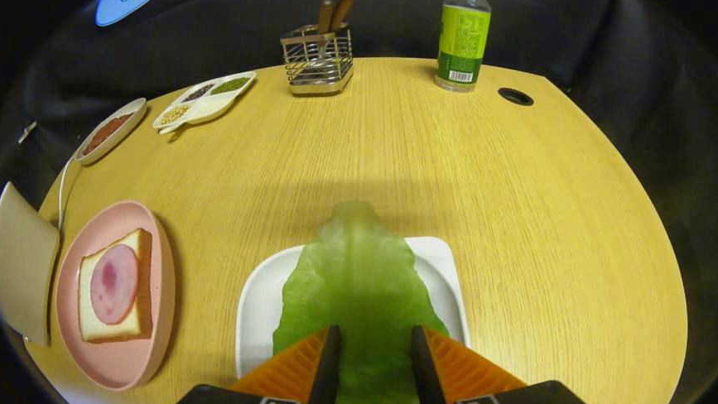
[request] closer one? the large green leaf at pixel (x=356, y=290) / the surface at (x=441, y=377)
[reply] the surface at (x=441, y=377)
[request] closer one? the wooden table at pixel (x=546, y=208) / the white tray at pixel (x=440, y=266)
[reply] the white tray
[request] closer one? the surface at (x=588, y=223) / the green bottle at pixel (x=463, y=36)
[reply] the surface at (x=588, y=223)
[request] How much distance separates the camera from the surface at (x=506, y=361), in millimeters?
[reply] 119 mm
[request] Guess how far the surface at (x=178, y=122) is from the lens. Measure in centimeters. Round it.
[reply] 33 cm
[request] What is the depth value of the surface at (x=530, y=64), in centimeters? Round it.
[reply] 50 cm
